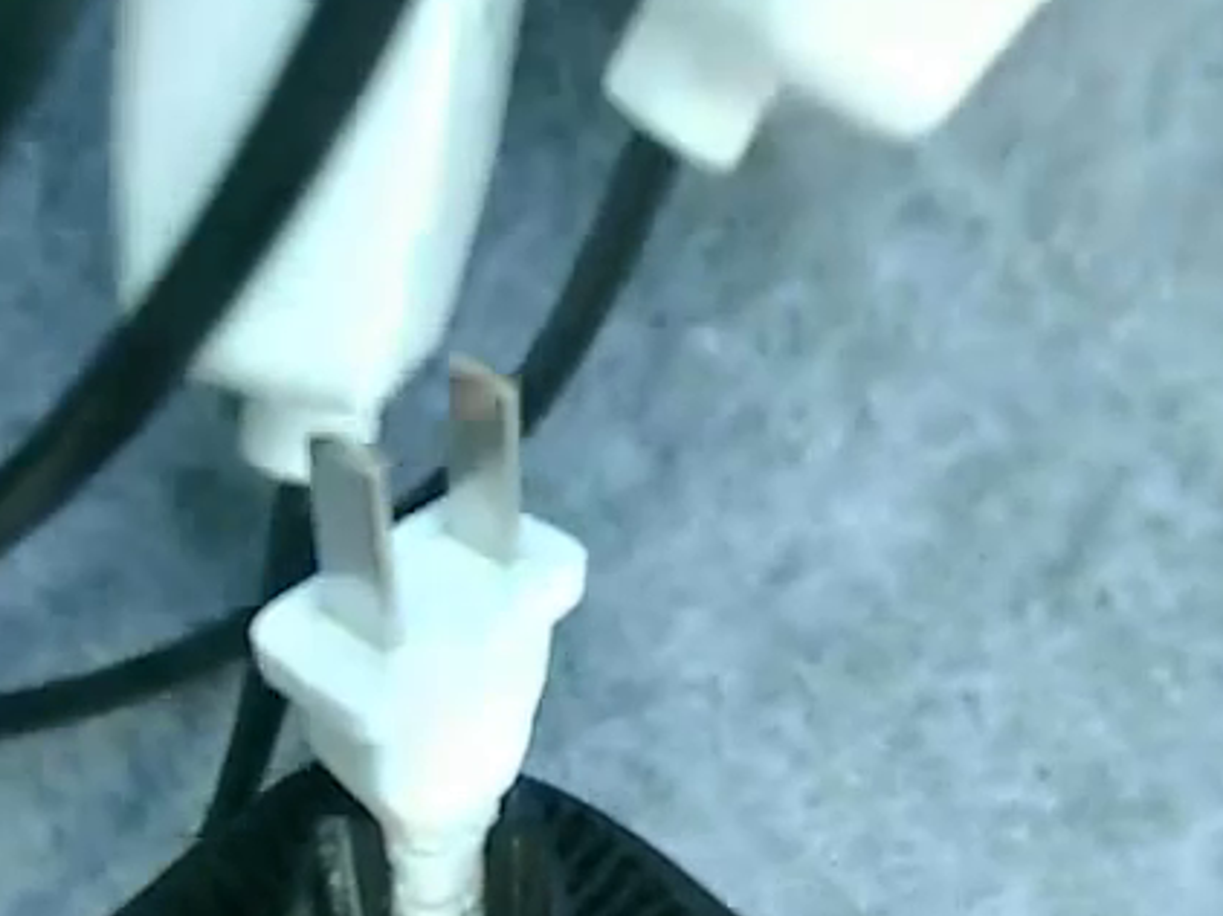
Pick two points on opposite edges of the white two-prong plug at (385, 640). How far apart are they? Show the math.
True span ≈ 2.3 cm
Endpoints: (270, 605), (541, 689)
Apparent span = √((541 − 270)² + (689 − 605)²) = 284 px
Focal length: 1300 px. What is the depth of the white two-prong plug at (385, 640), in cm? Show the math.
Distance from the camera = focal length × true span ÷ apparent span = 1300 × 2.3 ÷ 284 = 10.5 cm
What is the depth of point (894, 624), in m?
0.123
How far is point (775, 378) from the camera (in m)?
0.115
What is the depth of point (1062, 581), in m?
0.121
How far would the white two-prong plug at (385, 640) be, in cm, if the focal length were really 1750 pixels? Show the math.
Distance from the camera = focal length × true span ÷ apparent span = 1750 × 2.3 ÷ 284 = 14.2 cm
